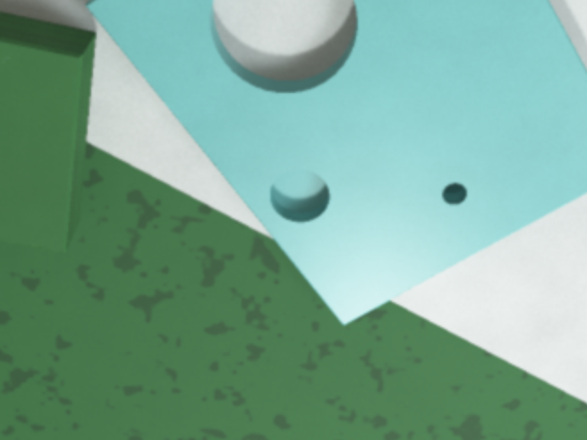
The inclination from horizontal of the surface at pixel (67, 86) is 2 degrees.
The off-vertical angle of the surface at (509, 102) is 90 degrees.
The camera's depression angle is 61 degrees.
